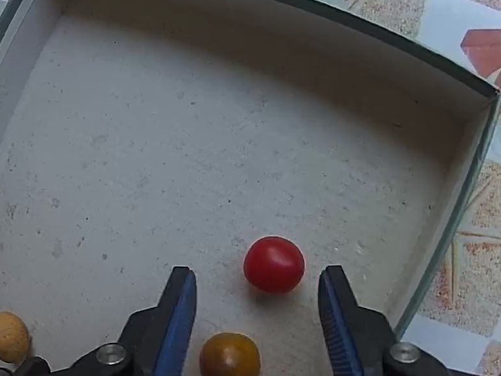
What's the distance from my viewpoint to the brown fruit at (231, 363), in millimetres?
I'd estimate 126 millimetres.
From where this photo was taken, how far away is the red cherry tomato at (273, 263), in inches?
The camera is 5.0 inches from the red cherry tomato at (273, 263).
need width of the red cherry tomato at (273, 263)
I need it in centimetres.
About 2.0 centimetres across.
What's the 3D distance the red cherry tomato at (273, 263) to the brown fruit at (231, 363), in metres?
I'd say 0.038 metres.
